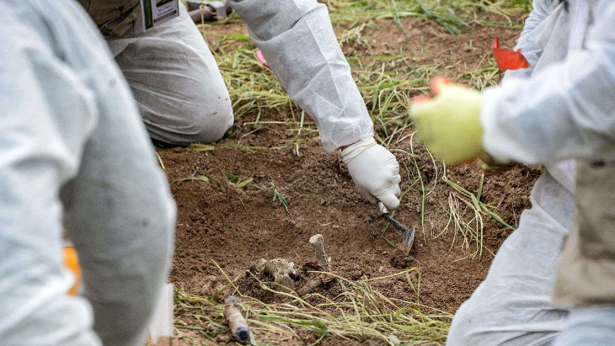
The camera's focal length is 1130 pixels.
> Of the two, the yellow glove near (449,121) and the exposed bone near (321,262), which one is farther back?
the exposed bone
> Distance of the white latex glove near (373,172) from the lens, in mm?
2033 mm
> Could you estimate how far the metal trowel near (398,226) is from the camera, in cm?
208.6 cm
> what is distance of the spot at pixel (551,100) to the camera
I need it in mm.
1265 mm
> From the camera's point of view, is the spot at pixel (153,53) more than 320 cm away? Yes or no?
no
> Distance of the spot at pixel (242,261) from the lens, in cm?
206.3 cm
